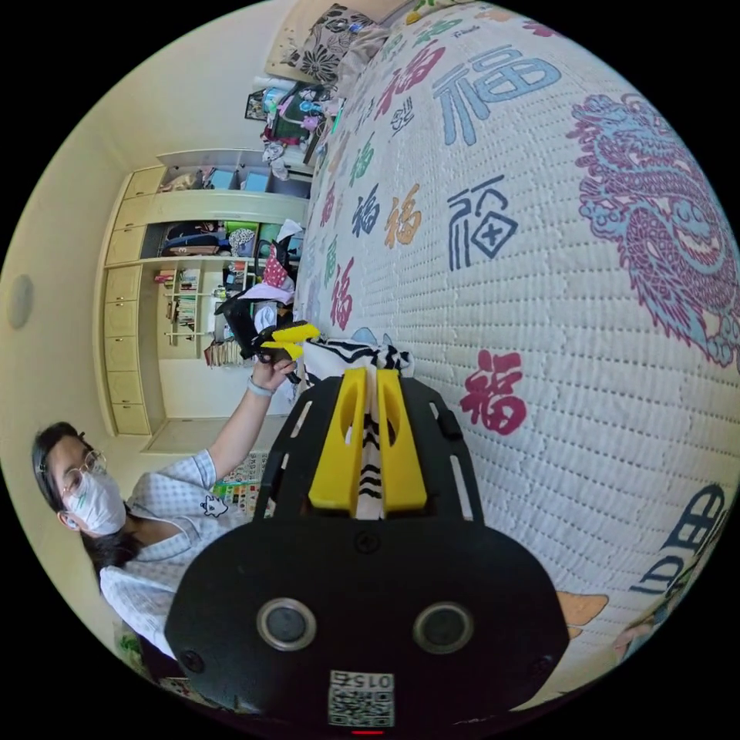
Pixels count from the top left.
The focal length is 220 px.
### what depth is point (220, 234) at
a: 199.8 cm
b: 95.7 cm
a: 199.8 cm

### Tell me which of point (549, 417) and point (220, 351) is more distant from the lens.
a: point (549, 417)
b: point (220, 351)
b: point (220, 351)

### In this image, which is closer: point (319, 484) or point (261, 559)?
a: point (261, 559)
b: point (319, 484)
a: point (261, 559)

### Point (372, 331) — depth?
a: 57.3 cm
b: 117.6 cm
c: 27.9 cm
c: 27.9 cm

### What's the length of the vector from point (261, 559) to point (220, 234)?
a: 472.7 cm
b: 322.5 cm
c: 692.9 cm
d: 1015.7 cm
b: 322.5 cm

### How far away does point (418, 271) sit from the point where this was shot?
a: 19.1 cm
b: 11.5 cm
a: 19.1 cm

